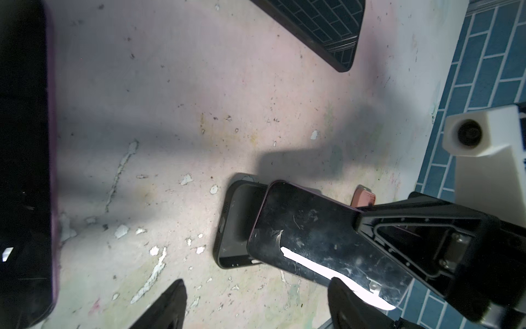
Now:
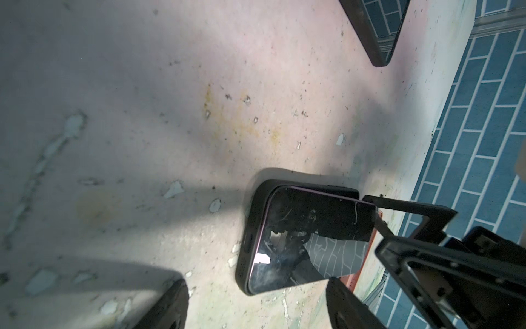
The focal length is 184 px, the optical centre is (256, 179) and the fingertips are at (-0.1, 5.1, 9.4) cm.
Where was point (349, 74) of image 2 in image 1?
[313, 83]
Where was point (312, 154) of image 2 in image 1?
[288, 148]
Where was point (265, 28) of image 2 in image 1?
[236, 70]
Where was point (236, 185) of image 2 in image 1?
[227, 175]
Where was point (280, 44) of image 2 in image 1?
[249, 77]
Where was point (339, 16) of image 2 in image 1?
[296, 45]
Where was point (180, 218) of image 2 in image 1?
[192, 198]
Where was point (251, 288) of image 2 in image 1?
[249, 251]
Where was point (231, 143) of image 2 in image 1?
[221, 147]
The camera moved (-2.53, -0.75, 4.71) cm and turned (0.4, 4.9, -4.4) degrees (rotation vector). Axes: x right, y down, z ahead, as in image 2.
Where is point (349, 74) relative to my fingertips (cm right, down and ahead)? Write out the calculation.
In image 1: (313, 83)
Lens distortion: small
Corrected for the turn = (313, 83) rotated by (-0.4, -4.9, 4.4) degrees = (303, 91)
Shift in x = 303 − 349 = -46 px
Pixels from centre = 303 − 256 = 47 px
Depth = (focal length × move right − pixels from centre × move ahead) ÷ shift = (184 × (-2.53) − 47 × 4.71) ÷ (-46) = (-465.52 − 221.37) ÷ (-46) = -686.89 ÷ (-46) = 14.9 cm
Right of the camera ≈ 7.6 cm
Down from the camera ≈ -8.0 cm
Offset = (right, down, depth) − fingertips = (7.6, -8.0, 14.9) − (-0.1, 5.1, 9.4) = (7.7, -13.1, 5.5) cm
Between the fingers? no
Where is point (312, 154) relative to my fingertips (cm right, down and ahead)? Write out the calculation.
In image 1: (288, 148)
Lens distortion: small
Corrected for the turn = (288, 148) rotated by (-0.4, -4.9, 4.4) degrees = (274, 152)
Shift in x = 274 − 312 = -38 px
Pixels from centre = 274 − 256 = 18 px
Depth = (focal length × move right − pixels from centre × move ahead) ÷ shift = (184 × (-2.53) − 18 × 4.71) ÷ (-38) = (-465.52 − 84.78) ÷ (-38) = -550.3 ÷ (-38) = 14.5 cm
Right of the camera ≈ 4.5 cm
Down from the camera ≈ -1.8 cm
Offset = (right, down, depth) − fingertips = (4.5, -1.8, 14.5) − (-0.1, 5.1, 9.4) = (4.6, -6.9, 5.1) cm
Between the fingers? no
